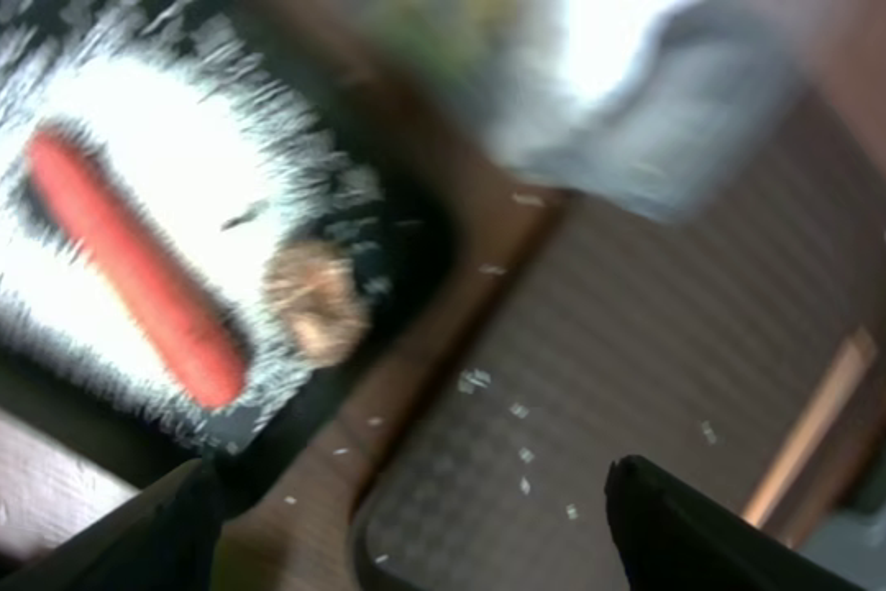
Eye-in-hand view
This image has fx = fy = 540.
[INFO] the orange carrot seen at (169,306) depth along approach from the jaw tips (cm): 13.7
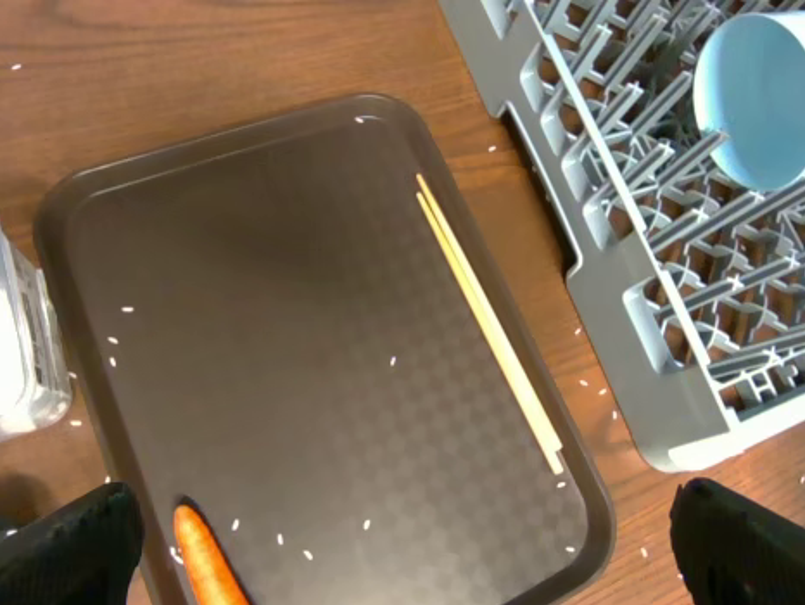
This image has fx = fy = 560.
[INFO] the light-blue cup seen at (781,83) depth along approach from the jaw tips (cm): 31.9
